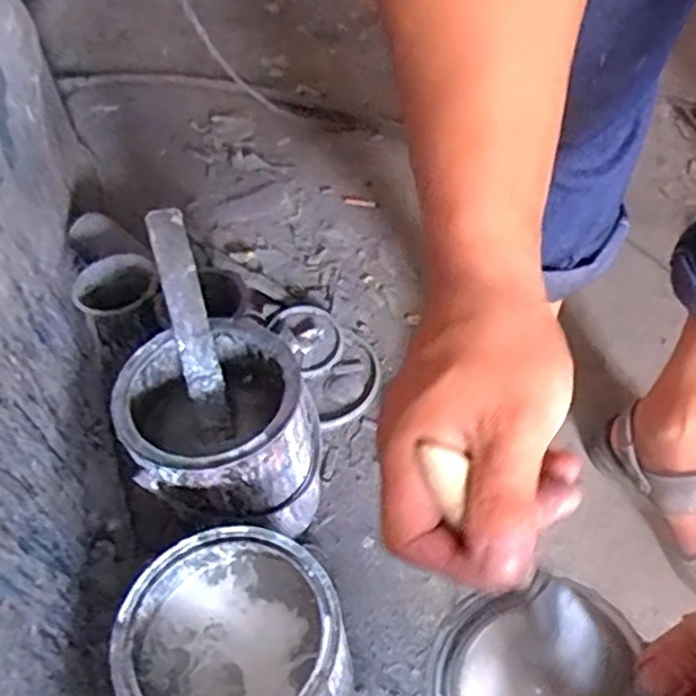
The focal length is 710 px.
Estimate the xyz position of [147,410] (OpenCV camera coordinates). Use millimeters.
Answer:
(-200, 65, 722)

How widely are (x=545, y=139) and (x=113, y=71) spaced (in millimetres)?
1319

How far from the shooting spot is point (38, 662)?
570 mm

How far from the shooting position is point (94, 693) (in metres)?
0.667

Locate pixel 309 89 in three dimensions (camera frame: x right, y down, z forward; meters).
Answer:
(-0.064, -0.456, 1.325)

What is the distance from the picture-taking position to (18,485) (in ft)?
2.021

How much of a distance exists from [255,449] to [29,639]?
0.232 m

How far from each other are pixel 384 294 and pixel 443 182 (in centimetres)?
71.4

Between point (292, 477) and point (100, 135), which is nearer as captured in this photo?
point (292, 477)

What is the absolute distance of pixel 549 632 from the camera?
0.274 metres

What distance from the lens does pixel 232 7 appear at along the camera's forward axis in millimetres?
1517

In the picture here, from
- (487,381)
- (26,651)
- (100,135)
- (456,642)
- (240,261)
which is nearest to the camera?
(487,381)

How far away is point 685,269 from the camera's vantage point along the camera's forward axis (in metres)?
0.626

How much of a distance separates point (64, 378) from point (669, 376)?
0.651m

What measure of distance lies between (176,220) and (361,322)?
35.0 centimetres

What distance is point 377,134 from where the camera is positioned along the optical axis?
1.234m

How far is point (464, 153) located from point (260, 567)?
17.27 inches

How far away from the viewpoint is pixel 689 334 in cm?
66.5

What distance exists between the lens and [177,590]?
0.592 metres

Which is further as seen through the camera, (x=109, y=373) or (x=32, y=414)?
(x=109, y=373)

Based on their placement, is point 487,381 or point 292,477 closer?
point 487,381

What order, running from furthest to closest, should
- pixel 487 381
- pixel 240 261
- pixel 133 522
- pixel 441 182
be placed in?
1. pixel 240 261
2. pixel 133 522
3. pixel 441 182
4. pixel 487 381

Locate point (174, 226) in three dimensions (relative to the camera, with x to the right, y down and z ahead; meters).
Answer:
(-0.154, -0.106, 0.660)
